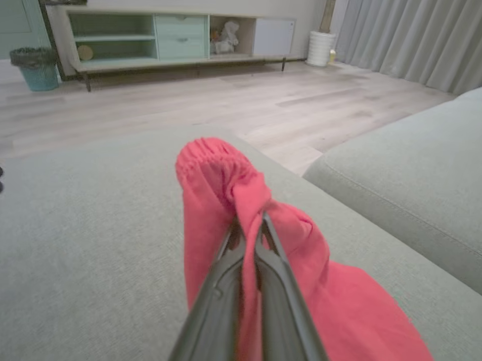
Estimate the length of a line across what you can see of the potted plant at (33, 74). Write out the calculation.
Physical span ≈ 27.2 cm
Edge pixels: (32, 47), (35, 91)
Span in the image = √((35 - 32)² + (91 - 47)²) = 44 px
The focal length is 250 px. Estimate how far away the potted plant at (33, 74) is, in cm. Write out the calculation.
Distance from the camera = focal length · physical span / span in the image = 250 · 27.2 / 44 = 154.5 cm
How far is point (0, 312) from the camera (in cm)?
20.7
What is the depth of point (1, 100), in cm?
149.0
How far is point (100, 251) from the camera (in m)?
0.256
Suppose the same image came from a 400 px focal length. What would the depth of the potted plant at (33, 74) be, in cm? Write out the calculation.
Distance from the camera = focal length · physical span / span in the image = 400 · 27.2 / 44 = 247.3 cm
